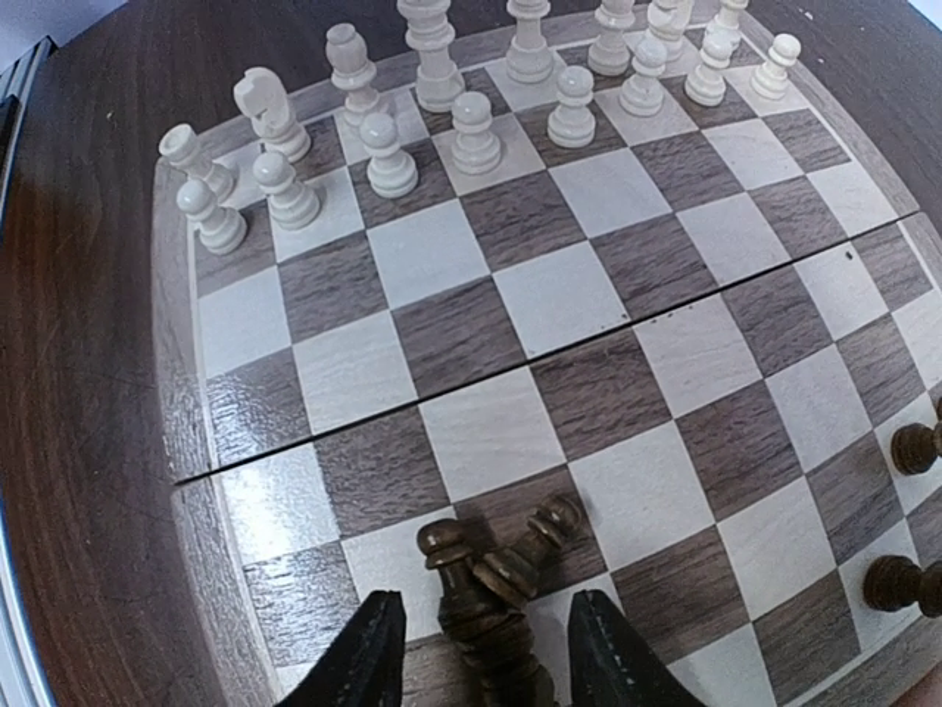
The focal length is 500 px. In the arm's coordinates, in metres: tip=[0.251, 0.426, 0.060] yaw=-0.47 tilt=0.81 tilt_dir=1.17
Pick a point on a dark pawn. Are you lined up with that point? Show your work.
Dark pawn: at (508, 570)
Where the gripper would land, going straight down: (488, 612)
Error right in the image: about 0.004 m
Error up in the image: about 0.010 m
Image right, in the arm's axes = (cos(yaw), sin(yaw)) = (cos(-0.47), sin(-0.47)) = (0.892, -0.453)
Image up, in the arm's axes = (-sin(yaw), cos(yaw)) = (0.453, 0.892)
Move = error right * image right + error up * image up = 0.004 * (0.892, -0.453) + 0.010 * (0.453, 0.892) = (0.008, 0.007) m
New position = tip + move = (0.251, 0.426) + (0.008, 0.007) = (0.259, 0.433) m
Distance to move = sqrt(0.008^2 + 0.007^2) = 0.011 m
Lined up (within 0.02 m)? 0.011 < 0.02, so yes
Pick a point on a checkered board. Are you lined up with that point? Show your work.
Checkered board: at (671, 323)
Where the gripper would land, going straight down: (488, 612)
Error right in the image: about 0.052 m
Error up in the image: about 0.072 m
Image right, in the arm's axes = (cos(yaw), sin(yaw)) = (cos(-0.47), sin(-0.47)) = (0.892, -0.453)
Image up, in the arm's axes = (-sin(yaw), cos(yaw)) = (0.453, 0.892)
Move = error right * image right + error up * image up = 0.052 * (0.892, -0.453) + 0.072 * (0.453, 0.892) = (0.079, 0.041) m
New position = tip + move = (0.251, 0.426) + (0.079, 0.041) = (0.330, 0.467) m
Distance to move = sqrt(0.079^2 + 0.041^2) = 0.089 m
Lined up (within 0.02 m)? 0.089 >= 0.02, so no
